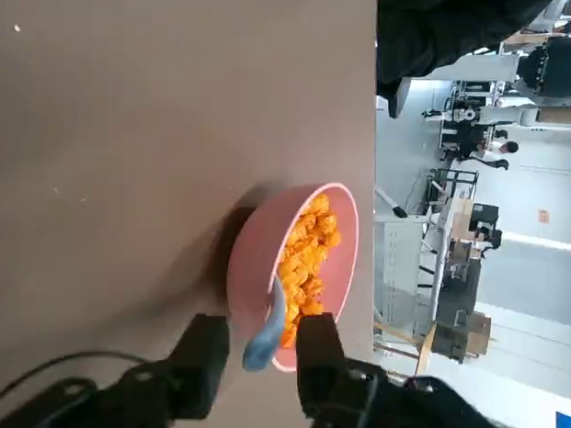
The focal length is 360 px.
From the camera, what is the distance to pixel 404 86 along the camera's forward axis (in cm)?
87.8

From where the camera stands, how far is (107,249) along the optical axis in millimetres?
166

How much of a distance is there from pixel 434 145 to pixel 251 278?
6.30m

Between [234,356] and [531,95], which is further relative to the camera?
[531,95]

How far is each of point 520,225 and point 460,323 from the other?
4.25m

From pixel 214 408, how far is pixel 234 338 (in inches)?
2.14

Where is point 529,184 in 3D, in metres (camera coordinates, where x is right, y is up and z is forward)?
(4.399, 0.539, 6.339)

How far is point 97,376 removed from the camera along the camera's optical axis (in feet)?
0.57

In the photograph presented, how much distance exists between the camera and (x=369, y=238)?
0.57 metres

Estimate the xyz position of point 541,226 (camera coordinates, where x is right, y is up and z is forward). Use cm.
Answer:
(415.3, -20.3, 569.6)

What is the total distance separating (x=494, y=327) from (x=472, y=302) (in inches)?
111.07

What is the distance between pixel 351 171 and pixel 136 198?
307mm

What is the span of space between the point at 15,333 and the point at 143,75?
0.12 metres

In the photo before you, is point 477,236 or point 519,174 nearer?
point 477,236

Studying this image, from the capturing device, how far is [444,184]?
6086mm

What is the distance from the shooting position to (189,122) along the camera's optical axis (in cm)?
19.7

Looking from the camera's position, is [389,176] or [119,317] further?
[389,176]

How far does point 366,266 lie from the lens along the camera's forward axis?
58.5 cm

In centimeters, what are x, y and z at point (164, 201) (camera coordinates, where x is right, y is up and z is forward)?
(-6.5, 0.7, 19.2)

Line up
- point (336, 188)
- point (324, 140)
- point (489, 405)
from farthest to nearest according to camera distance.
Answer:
point (489, 405) > point (324, 140) > point (336, 188)

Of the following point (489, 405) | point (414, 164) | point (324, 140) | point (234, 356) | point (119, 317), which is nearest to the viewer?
point (119, 317)

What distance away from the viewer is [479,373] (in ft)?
12.53

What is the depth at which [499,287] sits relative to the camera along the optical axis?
510.4 cm
